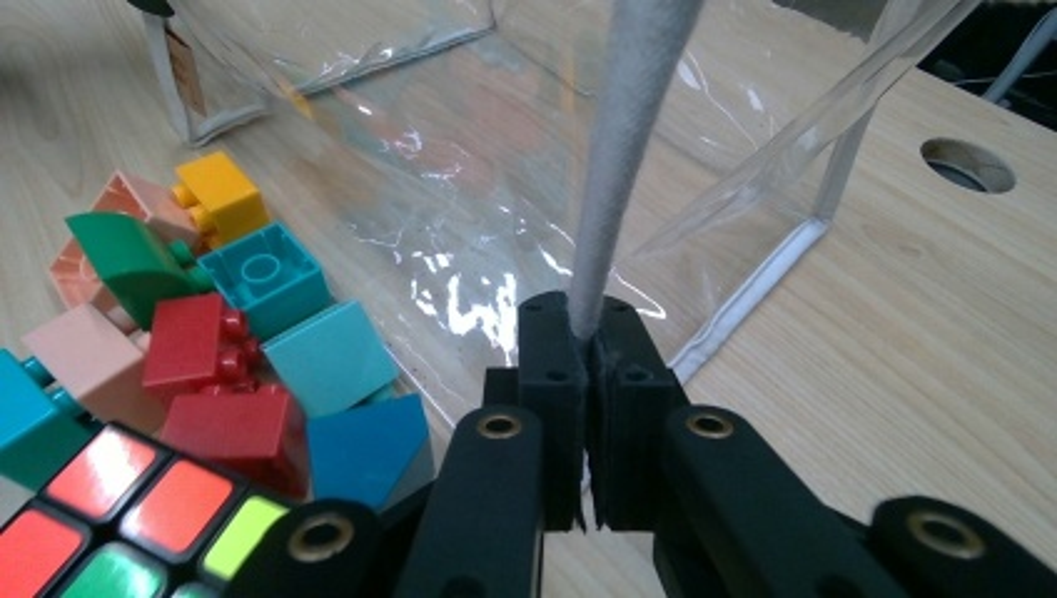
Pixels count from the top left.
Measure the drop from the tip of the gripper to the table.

3.1 inches

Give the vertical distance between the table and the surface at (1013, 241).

0.0 inches

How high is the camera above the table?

6.7 inches

